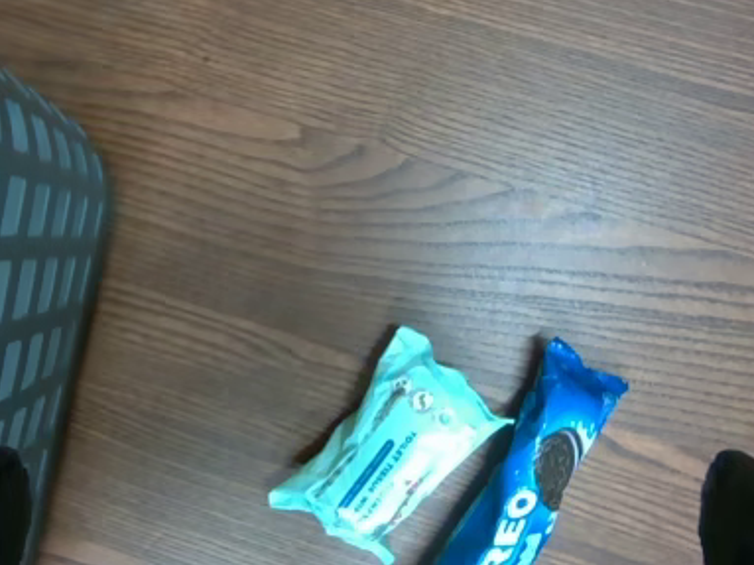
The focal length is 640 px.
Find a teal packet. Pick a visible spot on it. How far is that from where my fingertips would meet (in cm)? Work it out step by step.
Where the fingertips would meet: pixel (351, 486), depth ~ 9.5 cm
Teal packet: pixel (422, 422), depth ~ 35.7 cm
Forward = object depth - fingertip depth = 35.7 - 9.5 = 26.2 cm
Right of the fingertips ~ 3.7 cm
Down from the fingertips ~ 5.7 cm
Total distance = sqrt(forward**2 + right**2 + down**2) = sqrt(26.2**2 + 3.7**2 + 5.7**2) = 27.1 cm
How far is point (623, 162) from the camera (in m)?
0.38
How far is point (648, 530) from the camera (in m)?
0.39
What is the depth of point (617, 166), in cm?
38.5
